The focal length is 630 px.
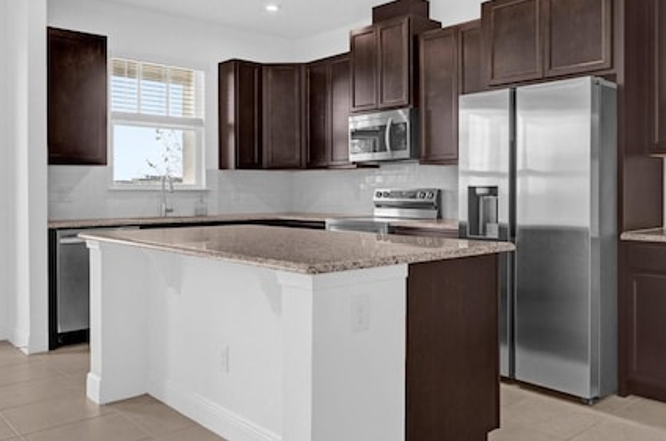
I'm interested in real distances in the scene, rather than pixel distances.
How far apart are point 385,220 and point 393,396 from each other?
2.93m

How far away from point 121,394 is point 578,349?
99.8 inches

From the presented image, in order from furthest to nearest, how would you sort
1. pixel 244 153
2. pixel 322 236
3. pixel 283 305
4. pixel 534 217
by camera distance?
1. pixel 244 153
2. pixel 534 217
3. pixel 322 236
4. pixel 283 305

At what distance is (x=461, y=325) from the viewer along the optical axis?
253cm

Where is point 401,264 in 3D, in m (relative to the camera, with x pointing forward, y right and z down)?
(2.20, 0.24, 0.15)

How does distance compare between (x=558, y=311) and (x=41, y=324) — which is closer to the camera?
(x=558, y=311)

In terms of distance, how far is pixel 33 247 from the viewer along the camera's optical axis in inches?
188

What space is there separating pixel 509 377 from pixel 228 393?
5.75ft

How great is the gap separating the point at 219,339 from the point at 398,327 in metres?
1.11

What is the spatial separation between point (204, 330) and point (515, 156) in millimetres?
2038

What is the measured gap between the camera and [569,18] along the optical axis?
11.9ft

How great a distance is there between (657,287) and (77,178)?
465cm

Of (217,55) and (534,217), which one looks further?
(217,55)

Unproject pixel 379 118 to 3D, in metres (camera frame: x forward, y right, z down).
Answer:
(5.34, 0.40, -0.88)

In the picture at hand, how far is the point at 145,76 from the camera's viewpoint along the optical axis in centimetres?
603

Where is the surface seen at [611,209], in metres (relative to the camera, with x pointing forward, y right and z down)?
(3.45, 1.59, -0.06)

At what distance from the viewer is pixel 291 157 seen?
21.1ft

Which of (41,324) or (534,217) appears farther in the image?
(41,324)

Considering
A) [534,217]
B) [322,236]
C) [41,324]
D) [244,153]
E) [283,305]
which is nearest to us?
[283,305]

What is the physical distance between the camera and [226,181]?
21.7 feet

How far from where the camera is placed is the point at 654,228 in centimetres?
371

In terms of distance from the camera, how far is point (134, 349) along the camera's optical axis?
362 cm

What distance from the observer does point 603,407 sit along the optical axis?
3.31 metres
